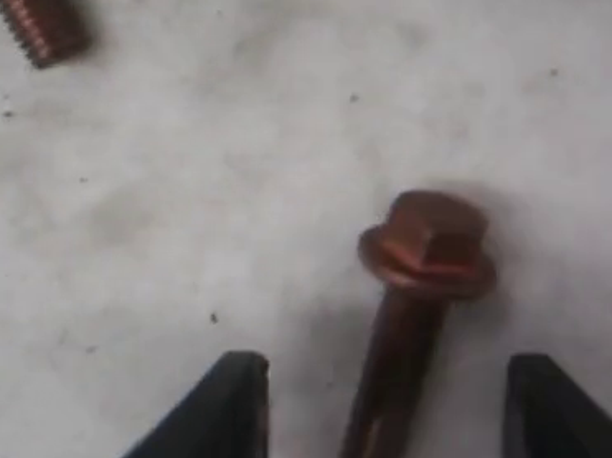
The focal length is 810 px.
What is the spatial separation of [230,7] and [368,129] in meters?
0.027

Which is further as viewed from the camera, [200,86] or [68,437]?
[68,437]

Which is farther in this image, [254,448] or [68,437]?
[68,437]

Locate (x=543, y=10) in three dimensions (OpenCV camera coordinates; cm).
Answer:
(3.3, -3.1, 11.0)

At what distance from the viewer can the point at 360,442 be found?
126mm

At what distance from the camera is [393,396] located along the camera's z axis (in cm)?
12.2

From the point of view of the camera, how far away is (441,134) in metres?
0.118

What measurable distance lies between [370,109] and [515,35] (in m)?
0.024

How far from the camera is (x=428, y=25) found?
0.374 feet

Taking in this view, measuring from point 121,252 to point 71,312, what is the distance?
14 millimetres

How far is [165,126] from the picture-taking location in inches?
5.05

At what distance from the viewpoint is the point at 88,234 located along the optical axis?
0.447 ft

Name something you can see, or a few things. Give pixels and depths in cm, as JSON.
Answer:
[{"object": "copper bolt", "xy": [401, 387], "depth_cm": 12.1}]

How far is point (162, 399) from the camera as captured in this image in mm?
141

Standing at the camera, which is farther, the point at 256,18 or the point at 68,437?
the point at 68,437

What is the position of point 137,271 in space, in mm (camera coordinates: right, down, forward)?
(-27, 7, 136)

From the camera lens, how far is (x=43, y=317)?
0.142 metres
